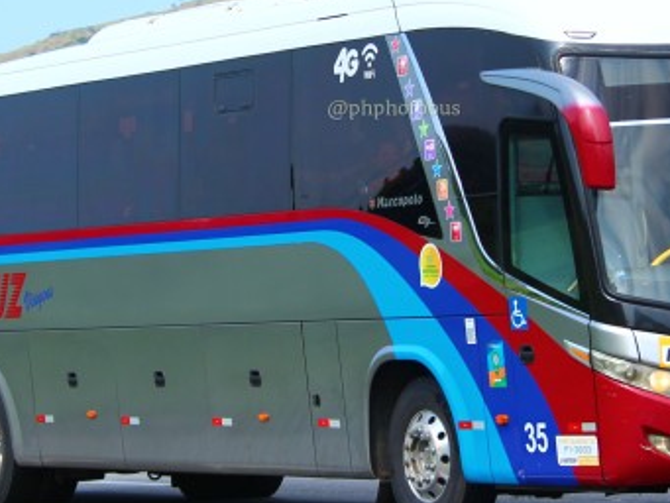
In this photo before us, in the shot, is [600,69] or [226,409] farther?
[226,409]

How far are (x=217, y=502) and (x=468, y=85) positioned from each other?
26.6ft

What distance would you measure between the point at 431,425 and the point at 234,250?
2.88 meters

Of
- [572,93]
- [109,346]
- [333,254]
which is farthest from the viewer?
[109,346]

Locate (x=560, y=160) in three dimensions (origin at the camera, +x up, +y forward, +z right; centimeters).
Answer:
(58, 1585, 144)

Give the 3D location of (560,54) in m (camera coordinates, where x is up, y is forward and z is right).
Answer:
(1.27, 15.96, 1.45)

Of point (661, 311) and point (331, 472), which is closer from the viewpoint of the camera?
point (661, 311)

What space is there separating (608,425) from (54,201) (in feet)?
26.3

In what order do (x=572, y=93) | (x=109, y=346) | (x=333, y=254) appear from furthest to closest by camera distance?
(x=109, y=346) → (x=333, y=254) → (x=572, y=93)

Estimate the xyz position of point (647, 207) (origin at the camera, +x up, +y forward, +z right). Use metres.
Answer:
(0.28, 15.60, 1.96)

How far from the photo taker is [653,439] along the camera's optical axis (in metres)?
15.3

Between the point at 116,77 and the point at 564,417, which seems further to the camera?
the point at 116,77

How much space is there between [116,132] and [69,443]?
2.98 metres

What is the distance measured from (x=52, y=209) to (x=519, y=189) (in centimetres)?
698

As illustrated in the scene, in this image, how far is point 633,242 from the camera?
15.5 meters

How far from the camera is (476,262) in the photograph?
16.6 metres

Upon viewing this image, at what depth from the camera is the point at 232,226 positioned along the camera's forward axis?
1947 centimetres

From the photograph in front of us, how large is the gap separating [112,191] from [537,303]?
241 inches

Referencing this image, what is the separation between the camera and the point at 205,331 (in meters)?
20.0

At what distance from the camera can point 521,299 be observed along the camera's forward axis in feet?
53.3

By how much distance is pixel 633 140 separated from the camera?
51.8 ft

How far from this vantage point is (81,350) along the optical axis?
2200 cm

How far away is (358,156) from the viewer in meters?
17.9
